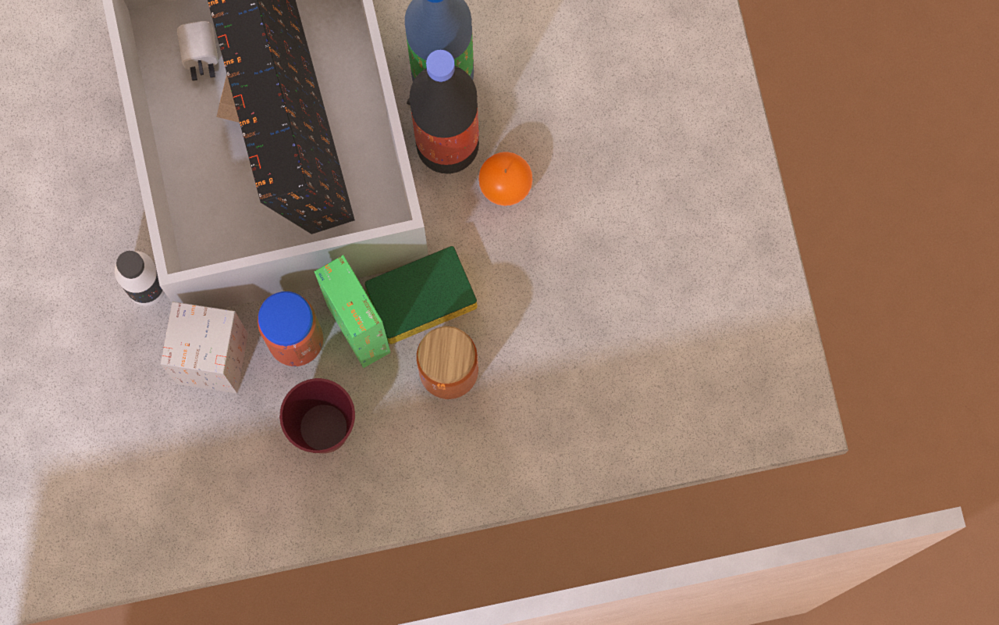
depth of the jar located at <290, 328> - 243 centimetres.
the surface at <337, 33> / the jar located at <290, 328> distance - 41 centimetres.
depth to the box located at <204, 347> - 243 centimetres.
the surface at <215, 58> depth - 260 centimetres.
viewer distance to the surface at <224, 190> - 259 centimetres.
depth of the bottle located at <445, 115> - 240 centimetres.
the sponge located at <421, 294> depth from viewpoint - 253 centimetres.
